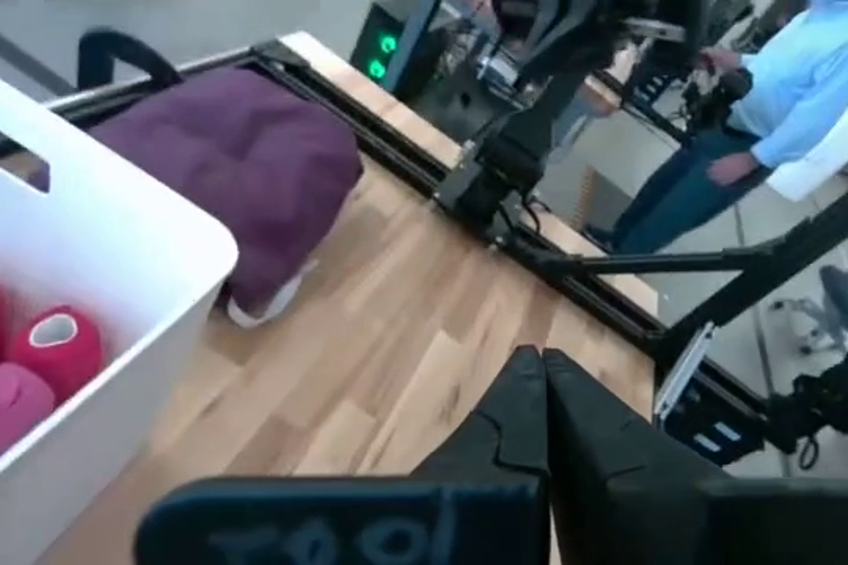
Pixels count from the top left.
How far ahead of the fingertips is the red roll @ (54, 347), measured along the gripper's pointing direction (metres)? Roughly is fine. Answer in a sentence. The approach depth from the fingertips to the red roll @ (54, 347) is about 0.18 metres.
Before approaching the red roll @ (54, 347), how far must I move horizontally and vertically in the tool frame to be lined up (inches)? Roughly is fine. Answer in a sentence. To center the red roll @ (54, 347) on the tool axis, the gripper moves 11 inches to the left and 3 inches down.
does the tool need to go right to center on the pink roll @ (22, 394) nope
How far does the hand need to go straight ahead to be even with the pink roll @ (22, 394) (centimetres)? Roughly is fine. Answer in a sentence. Projected onto the approach axis, the distance from the fingertips to the pink roll @ (22, 394) comes to 15 centimetres.
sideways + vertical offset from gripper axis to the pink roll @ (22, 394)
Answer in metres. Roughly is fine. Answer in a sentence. The sideways and vertical offset from the gripper's axis to the pink roll @ (22, 394) is 0.28 metres to the left and 0.10 metres down.
